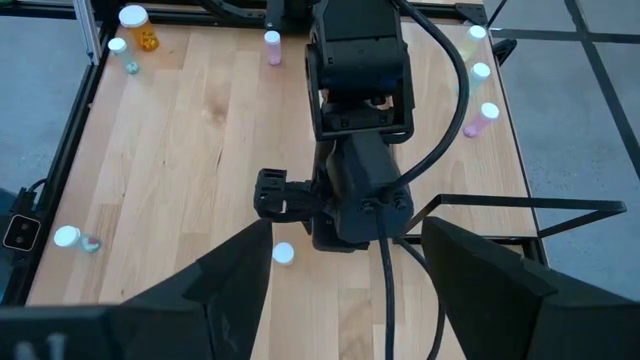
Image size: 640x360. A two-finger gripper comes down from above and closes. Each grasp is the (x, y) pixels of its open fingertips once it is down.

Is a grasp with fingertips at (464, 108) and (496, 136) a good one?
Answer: Yes

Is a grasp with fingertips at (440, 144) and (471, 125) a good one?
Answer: No

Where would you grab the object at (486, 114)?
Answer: [[467, 112], [492, 131]]

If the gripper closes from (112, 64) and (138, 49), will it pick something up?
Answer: Yes

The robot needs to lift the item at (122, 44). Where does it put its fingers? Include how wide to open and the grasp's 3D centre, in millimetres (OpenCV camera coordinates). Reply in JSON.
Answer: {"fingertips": [[113, 62], [137, 50]], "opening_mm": 46, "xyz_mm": [-339, -210, 560]}

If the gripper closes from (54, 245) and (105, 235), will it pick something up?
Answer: Yes

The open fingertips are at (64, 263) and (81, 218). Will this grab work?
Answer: Yes

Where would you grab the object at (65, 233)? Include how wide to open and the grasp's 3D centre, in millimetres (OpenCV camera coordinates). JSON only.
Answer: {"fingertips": [[70, 257], [89, 224]], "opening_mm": 47, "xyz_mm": [-324, 88, 434]}

